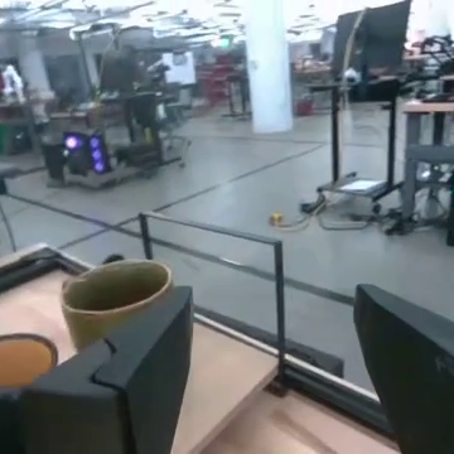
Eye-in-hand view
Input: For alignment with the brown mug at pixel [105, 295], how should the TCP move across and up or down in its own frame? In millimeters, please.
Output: 142 millimeters left; 153 millimeters down
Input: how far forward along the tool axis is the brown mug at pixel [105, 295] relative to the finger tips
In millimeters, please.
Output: 268 millimeters
